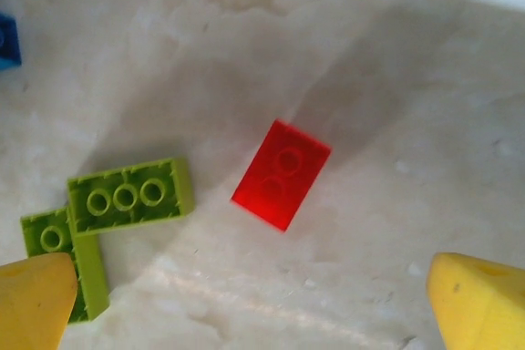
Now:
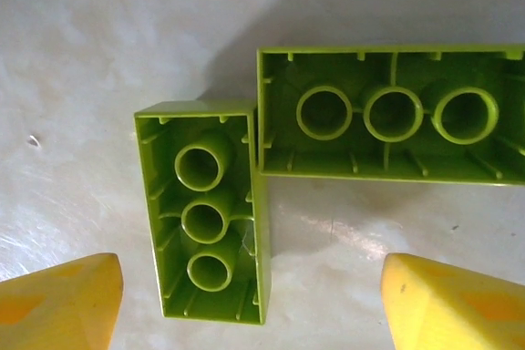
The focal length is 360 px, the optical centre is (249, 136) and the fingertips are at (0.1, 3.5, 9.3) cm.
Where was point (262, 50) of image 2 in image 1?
[68, 180]
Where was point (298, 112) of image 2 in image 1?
[88, 204]
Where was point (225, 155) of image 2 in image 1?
[63, 230]
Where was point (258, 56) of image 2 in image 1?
[66, 183]
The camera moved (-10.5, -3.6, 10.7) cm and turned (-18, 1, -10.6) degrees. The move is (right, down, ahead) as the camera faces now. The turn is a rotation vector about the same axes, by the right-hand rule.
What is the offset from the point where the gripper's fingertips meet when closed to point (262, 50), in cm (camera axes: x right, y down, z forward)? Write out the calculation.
Same point in image 1: (68, 180)
Lens distortion: small
Without the rotation = (68, 180) rotated by (18, -1, 10.6) degrees = (61, 30)
Shift in x = 61 − 262 = -201 px
Pixels from centre = 61 − 249 = -188 px
Depth = (focal length × move right − pixels from centre × move ahead) / shift = (360 × (-10.5) − (-188) × 10.7) / (-201) = (-3780 − (-2011.6)) / (-201) = -1768.4 / (-201) = 8.8 cm
Right of the camera = (x − centre x) × depth / focal length = (262 − 249) × 8.8 / 360 = 0.3 cm
Down from the camera = (y − centre y) × depth / focal length = (50 − 136) × 8.8 / 360 = -2.1 cm
Offset = (right, down, depth) − fingertips = (0.3, -2.1, 8.8) − (0.1, 3.5, 9.3) = (0.2, -5.6, -0.5) cm
Would closing now pinch that exact spot? no
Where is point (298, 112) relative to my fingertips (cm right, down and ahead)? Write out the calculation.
Same point in image 1: (88, 204)
Lens distortion: small
Without the rotation = (88, 204) rotated by (18, -1, 10.6) degrees = (80, 59)
Shift in x = 80 − 298 = -218 px
Pixels from centre = 80 − 249 = -169 px
Depth = (focal length × move right − pixels from centre × move ahead) / shift = (360 × (-10.5) − (-169) × 10.7) / (-218) = (-3780 − (-1808.3)) / (-218) = -1971.7 / (-218) = 9.0 cm
Right of the camera = (x − centre x) × depth / focal length = (298 − 249) × 9.0 / 360 = 1.2 cm
Down from the camera = (y − centre y) × depth / focal length = (112 − 136) × 9.0 / 360 = -0.6 cm
Offset = (right, down, depth) − fingertips = (1.2, -0.6, 9.0) − (0.1, 3.5, 9.3) = (1.1, -4.1, -0.3) cm
Would closing now pinch that exact spot? no
